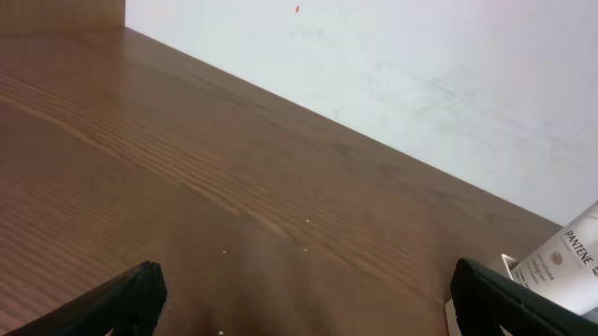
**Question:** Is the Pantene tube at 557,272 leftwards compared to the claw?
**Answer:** no

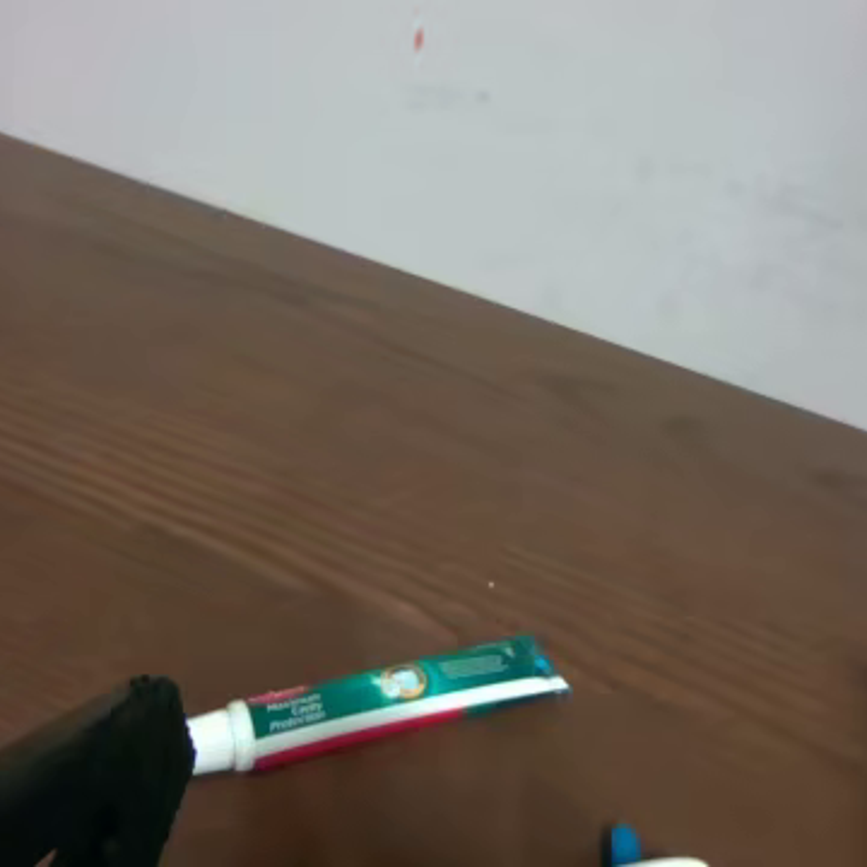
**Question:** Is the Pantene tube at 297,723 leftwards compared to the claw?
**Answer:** yes

